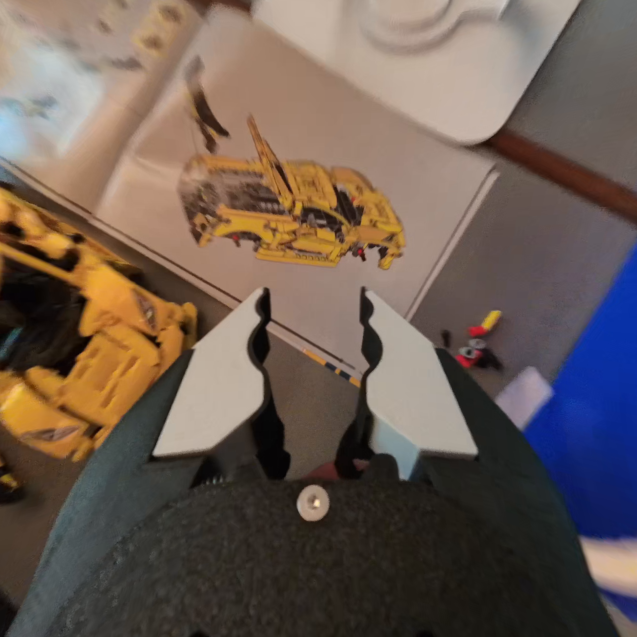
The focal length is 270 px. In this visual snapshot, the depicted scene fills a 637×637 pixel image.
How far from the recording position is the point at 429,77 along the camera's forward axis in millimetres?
208

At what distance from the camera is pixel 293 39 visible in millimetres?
221

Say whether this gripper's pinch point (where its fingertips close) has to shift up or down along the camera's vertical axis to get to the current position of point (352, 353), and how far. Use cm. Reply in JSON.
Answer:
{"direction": "down", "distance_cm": 4.2}

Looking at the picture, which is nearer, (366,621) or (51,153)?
(366,621)

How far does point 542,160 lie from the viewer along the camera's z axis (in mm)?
200

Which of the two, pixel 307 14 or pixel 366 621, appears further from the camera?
pixel 307 14

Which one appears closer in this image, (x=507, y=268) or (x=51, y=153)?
(x=507, y=268)

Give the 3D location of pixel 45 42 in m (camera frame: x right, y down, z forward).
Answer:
(-0.247, -0.250, 0.242)

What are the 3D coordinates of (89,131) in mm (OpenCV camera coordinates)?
(-188, -153, 219)

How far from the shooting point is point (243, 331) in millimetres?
100

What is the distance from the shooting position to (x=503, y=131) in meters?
0.204

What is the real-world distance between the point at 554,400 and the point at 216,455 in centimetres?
21.5

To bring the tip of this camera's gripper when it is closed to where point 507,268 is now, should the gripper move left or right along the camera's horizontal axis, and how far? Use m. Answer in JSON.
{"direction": "right", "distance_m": 0.141}

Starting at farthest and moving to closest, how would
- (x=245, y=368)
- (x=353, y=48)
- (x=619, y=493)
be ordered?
1. (x=353, y=48)
2. (x=619, y=493)
3. (x=245, y=368)

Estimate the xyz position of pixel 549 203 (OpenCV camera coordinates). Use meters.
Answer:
(0.171, -0.085, 0.198)

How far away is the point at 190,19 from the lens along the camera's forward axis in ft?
0.708

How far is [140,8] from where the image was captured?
0.721 feet

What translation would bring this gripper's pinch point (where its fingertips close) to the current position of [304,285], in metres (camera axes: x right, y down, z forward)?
(-0.010, -0.011, 0.058)

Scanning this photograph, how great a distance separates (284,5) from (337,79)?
0.309 feet

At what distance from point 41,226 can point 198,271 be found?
109mm

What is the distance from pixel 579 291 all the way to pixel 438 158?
14.1 cm

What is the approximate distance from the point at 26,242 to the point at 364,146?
0.257 meters

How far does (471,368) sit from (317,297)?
0.125 metres

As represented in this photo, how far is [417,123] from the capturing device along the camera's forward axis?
0.207 meters

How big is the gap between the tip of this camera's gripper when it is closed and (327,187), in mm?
106

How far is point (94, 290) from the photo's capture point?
0.583 feet

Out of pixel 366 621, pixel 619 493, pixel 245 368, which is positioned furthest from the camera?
pixel 619 493
